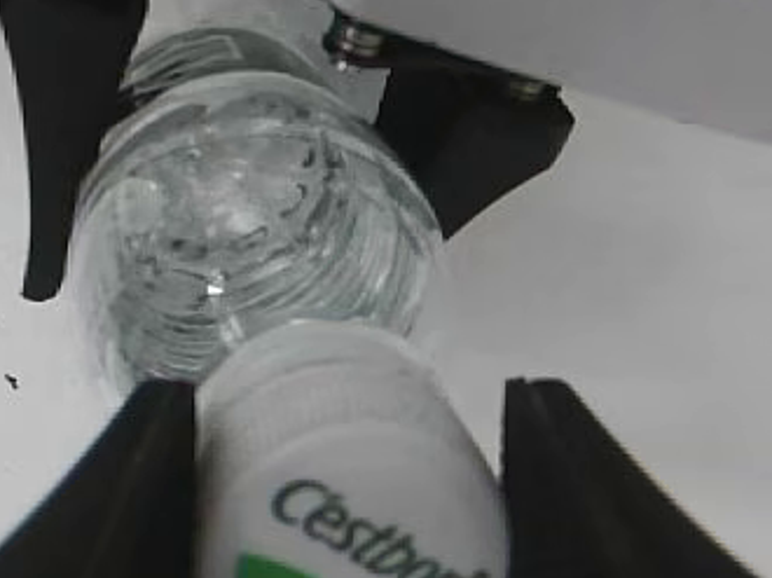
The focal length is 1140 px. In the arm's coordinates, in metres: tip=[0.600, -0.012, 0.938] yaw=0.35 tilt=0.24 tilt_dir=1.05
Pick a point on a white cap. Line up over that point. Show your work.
White cap: pixel (349, 541)
Going straight down, the gripper lands at: (355, 471)
Offset right in the image ≈ -0.004 m
Offset up in the image ≈ 0.003 m
Image right, in the arm's axes = (cos(yaw), sin(yaw)) = (cos(0.35), sin(0.35)) = (0.939, 0.343)
Image up, in the arm's axes = (-sin(yaw), cos(yaw)) = (-0.343, 0.939)
Move = offset right · image right + offset up · image up = -0.004 · (0.939, 0.343) + 0.003 · (-0.343, 0.939) = (-0.005, 0.001) m
New position = tip + move = (0.600, -0.012) + (-0.005, 0.001) = (0.595, -0.011) m
Length of the move = √((-0.005)² + 0.001²) = 0.005 m
Already lined up (within 0.02 m)? 0.005 < 0.02, so yes
